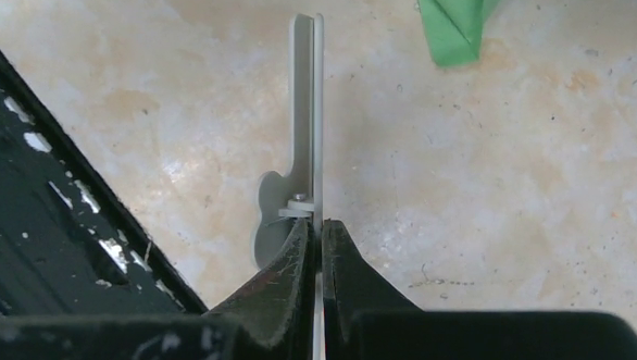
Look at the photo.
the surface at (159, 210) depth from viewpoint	218 millimeters
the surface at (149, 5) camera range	207 millimeters
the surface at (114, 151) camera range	214 millimeters
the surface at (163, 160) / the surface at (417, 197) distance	119 millimeters
